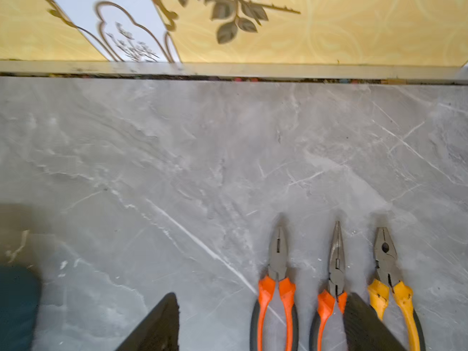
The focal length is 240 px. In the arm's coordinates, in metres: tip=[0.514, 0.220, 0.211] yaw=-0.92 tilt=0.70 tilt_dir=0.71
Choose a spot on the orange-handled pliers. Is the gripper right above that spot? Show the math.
Orange-handled pliers: pixel (276, 276)
Where the gripper would land: (265, 255)
Error right in the picture ≈ 0.013 m
Error up in the picture ≈ -0.021 m
Picture right, in the arm's axes = (cos(yaw), sin(yaw)) = (cos(-0.92), sin(-0.92)) = (0.606, -0.796)
Picture up, in the arm's axes = (-sin(yaw), cos(yaw)) = (0.796, 0.606)
Move = error right · picture right + error up · picture up = 0.013 · (0.606, -0.796) + (-0.021) · (0.796, 0.606) = (-0.009, -0.023) m
Goal = tip + move = (0.514, 0.220) + (-0.009, -0.023) = (0.505, 0.197) m
Length of the move = √((-0.009)² + (-0.023)²) = 0.025 m
Lined up (within 0.02 m)? 0.025 ≥ 0.02, so no
